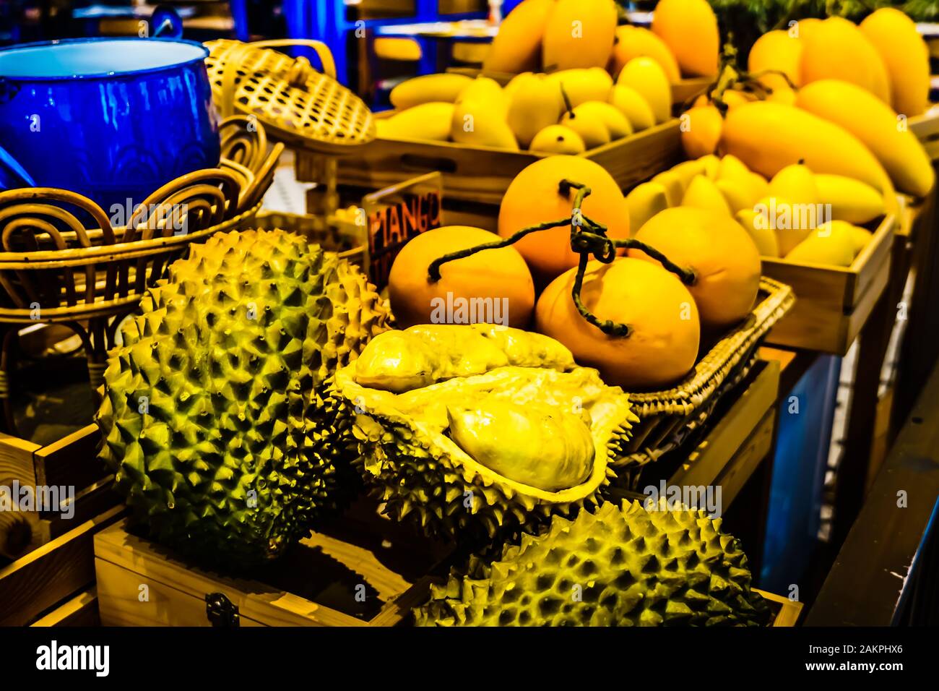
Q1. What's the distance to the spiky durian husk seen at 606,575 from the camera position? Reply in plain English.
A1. About 87.4 centimeters from the camera.

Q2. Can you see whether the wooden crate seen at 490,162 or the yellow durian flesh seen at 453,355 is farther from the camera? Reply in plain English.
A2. the wooden crate

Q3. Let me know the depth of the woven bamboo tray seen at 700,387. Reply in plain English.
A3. The woven bamboo tray seen at 700,387 sits about 111.9 centimeters away.

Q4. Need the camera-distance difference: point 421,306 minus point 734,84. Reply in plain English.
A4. -80.6 centimeters, approximately.

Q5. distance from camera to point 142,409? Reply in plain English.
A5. It's about 94.7 centimeters away.

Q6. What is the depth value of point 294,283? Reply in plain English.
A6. Around 98.8 centimeters.

